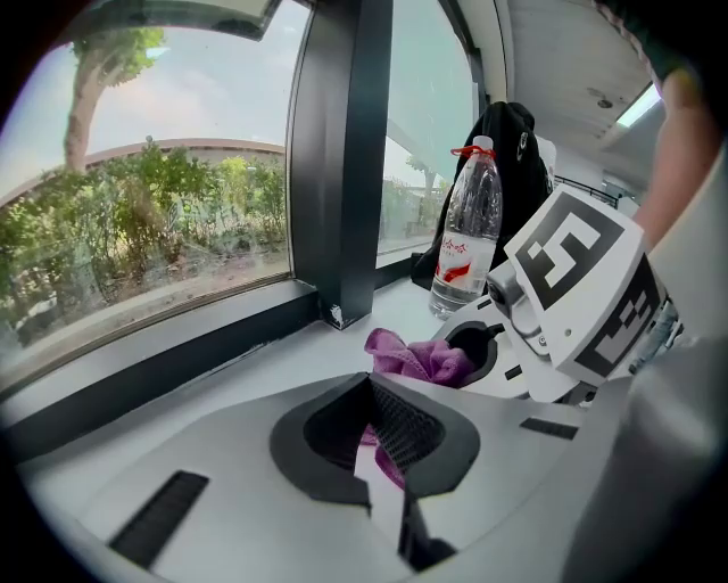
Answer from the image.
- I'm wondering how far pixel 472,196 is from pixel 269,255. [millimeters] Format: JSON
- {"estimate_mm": 324}
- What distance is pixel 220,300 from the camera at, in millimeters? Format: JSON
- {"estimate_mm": 193}
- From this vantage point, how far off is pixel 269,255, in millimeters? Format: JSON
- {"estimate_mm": 252}
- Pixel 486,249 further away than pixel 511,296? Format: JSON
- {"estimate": true}
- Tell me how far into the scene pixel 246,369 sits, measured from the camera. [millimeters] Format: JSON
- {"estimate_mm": 161}
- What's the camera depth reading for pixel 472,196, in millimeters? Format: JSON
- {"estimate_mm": 208}
